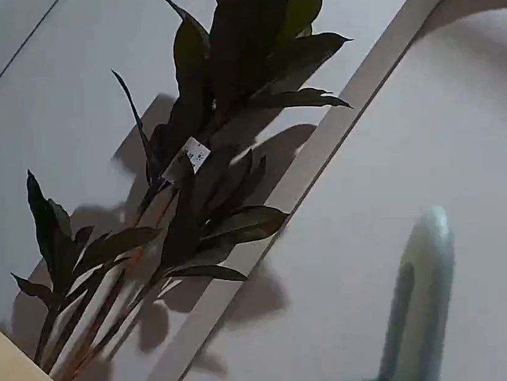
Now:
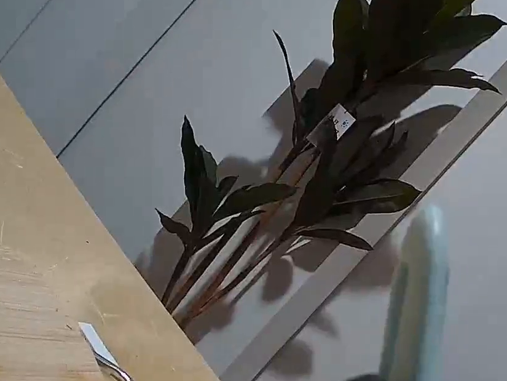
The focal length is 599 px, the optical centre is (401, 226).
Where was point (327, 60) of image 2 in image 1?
[172, 94]
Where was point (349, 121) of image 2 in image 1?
[204, 153]
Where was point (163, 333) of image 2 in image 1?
out of view
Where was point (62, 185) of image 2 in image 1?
out of view
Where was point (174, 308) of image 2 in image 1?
[51, 375]
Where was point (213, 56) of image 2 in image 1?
[49, 104]
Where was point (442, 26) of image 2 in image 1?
[286, 48]
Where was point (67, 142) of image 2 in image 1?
out of view
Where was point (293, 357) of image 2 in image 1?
out of view
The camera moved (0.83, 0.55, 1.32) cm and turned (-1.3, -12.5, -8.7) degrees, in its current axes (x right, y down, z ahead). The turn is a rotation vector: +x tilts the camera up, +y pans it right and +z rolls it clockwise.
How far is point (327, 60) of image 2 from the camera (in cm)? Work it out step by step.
Same point in image 1: (172, 94)
Lens distortion: small
Corrected for the turn = (172, 94) rotated by (1.3, 12.5, 8.7) degrees = (333, 65)
Parallax in x = 333 - 327 = 6 px, too small to triangulate
Depth by eye ≈ 184.8 cm
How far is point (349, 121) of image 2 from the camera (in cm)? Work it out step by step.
Same point in image 1: (204, 153)
Lens distortion: small
Corrected for the turn = (204, 153) rotated by (1.3, 12.5, 8.7) degrees = (354, 124)
Parallax in x = 354 - 349 = 5 px, too small to triangulate
Depth by eye ≈ 159.2 cm
